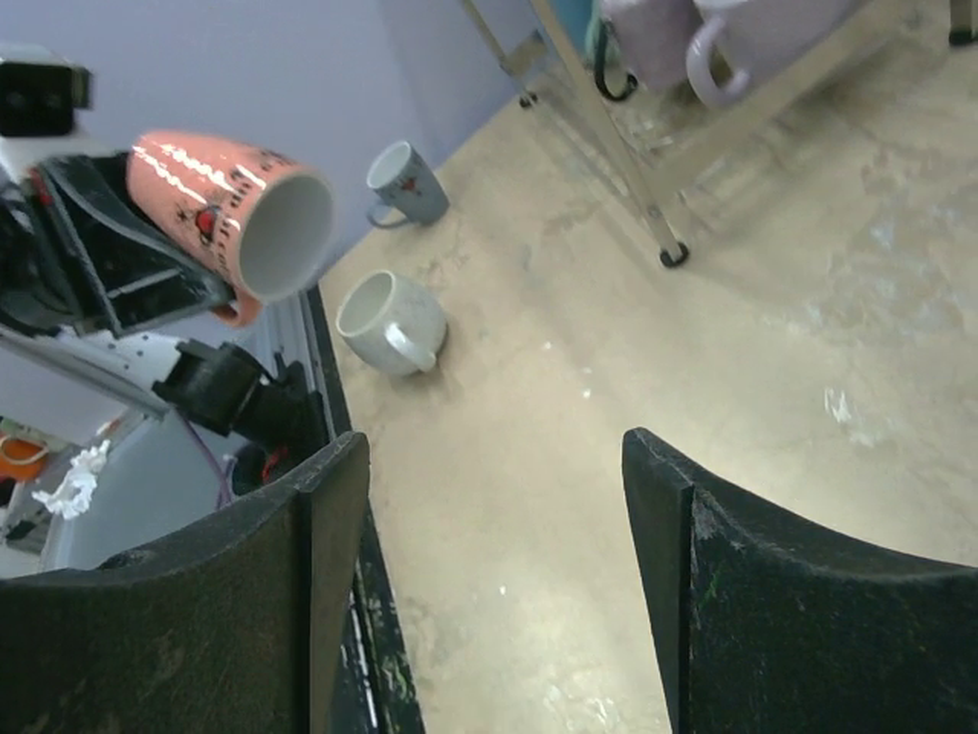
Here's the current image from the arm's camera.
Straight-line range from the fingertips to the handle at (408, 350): sixteen inches.
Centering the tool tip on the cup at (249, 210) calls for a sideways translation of four inches to the left.
